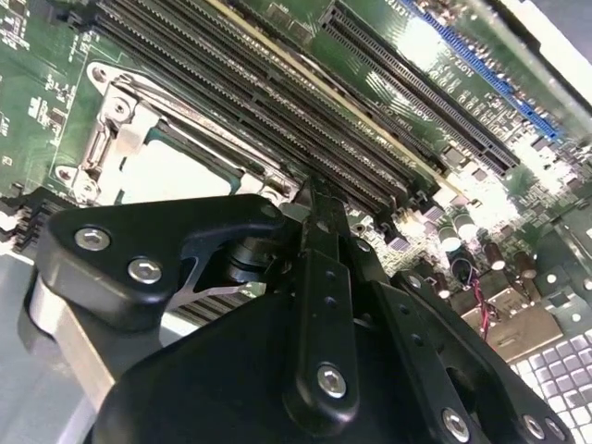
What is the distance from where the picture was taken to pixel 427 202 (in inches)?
5.65

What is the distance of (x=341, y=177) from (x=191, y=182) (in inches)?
2.53

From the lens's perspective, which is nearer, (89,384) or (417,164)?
(89,384)

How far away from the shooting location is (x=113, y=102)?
5.51 inches

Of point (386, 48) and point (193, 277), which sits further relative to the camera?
point (386, 48)

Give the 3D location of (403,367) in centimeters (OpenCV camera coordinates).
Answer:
(2.2, 3.0, 7.3)

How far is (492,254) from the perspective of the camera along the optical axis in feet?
0.55

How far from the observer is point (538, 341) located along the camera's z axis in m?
0.16

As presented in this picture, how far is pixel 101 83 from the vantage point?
0.14 metres

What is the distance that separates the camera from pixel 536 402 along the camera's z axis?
0.08 m

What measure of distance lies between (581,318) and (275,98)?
15.4cm

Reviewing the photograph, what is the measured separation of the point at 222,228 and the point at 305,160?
0.07m

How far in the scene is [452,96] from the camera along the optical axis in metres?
0.13

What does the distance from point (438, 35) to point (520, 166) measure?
6.4cm

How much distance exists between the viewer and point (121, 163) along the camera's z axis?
0.510 feet

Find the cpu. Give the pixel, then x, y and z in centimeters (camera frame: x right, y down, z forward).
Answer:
[170, 170], at (-5.2, -2.1, 15.4)

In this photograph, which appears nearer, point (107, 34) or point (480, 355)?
point (480, 355)

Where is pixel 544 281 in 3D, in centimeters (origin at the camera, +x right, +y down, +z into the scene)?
(11.5, 2.8, 16.7)
